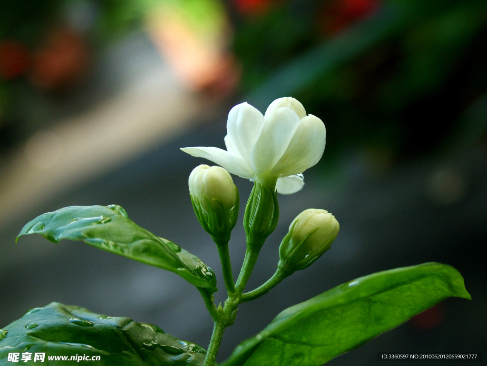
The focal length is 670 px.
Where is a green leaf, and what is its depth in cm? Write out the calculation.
Position in the image: (121, 240)
Edges: (37, 216), (214, 275)
Apparent span = √((214 − 37)² + (275 − 216)²) = 187 px
Physical span ≈ 3.1 cm
Distance from the camera = focal length × physical span ÷ apparent span = 670 × 3.1 ÷ 187 = 11.1 cm
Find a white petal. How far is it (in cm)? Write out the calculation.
Position in the image: (222, 160)
Edges: (181, 148), (254, 173)
Apparent span = √((254 − 181)² + (173 − 148)²) = 77 px
Physical span ≈ 1.5 cm
Distance from the camera = focal length × physical span ÷ apparent span = 670 × 1.5 ÷ 77 = 13.1 cm
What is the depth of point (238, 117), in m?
0.128
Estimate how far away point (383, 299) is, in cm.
12.3
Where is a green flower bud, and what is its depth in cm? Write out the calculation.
Position in the image: (214, 200)
Edges: (203, 164), (225, 240)
Apparent span = √((225 − 203)² + (240 − 164)²) = 79 px
Physical span ≈ 1.5 cm
Distance from the camera = focal length × physical span ÷ apparent span = 670 × 1.5 ÷ 79 = 12.7 cm
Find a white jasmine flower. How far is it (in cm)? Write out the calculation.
Position in the image: (269, 144)
Edges: (183, 150), (325, 140)
Apparent span = √((325 − 183)² + (150 − 140)²) = 142 px
Physical span ≈ 2.7 cm
Distance from the camera = focal length × physical span ÷ apparent span = 670 × 2.7 ÷ 142 = 12.7 cm
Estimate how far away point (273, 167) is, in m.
0.131
